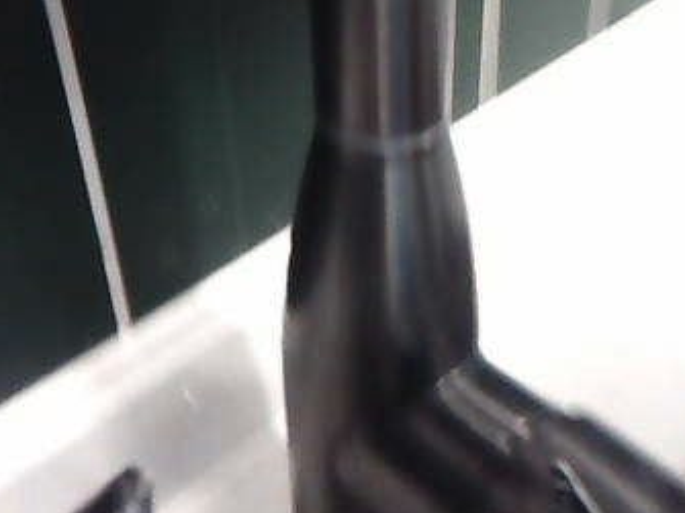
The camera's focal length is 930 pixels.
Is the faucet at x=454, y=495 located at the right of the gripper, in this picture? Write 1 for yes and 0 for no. 1
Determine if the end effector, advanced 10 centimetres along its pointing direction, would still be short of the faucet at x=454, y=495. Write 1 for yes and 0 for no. 0
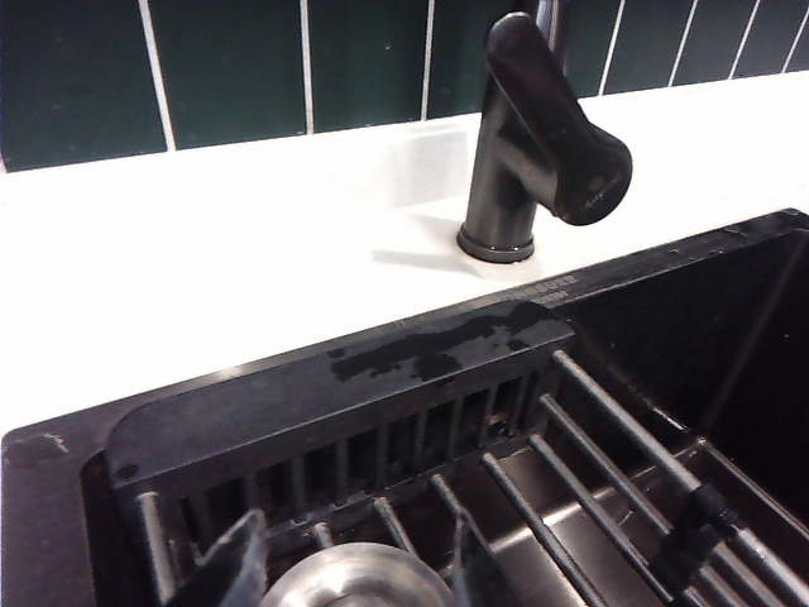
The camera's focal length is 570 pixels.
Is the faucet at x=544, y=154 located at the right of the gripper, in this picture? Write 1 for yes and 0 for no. 1
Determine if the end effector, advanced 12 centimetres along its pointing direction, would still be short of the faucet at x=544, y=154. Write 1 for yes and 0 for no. 1
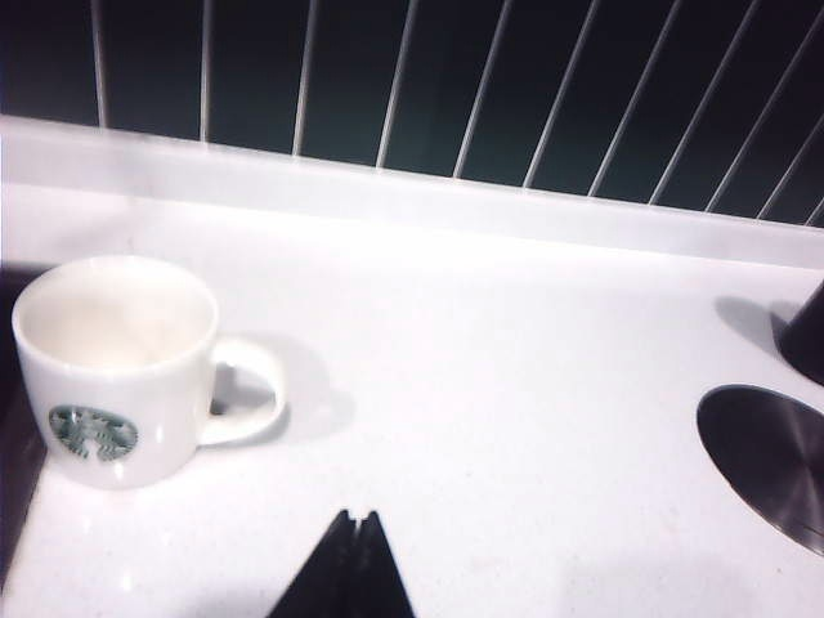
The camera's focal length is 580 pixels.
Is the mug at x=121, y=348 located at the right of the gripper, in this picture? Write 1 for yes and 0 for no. 0
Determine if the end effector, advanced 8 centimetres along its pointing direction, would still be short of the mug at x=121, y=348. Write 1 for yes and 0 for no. 1
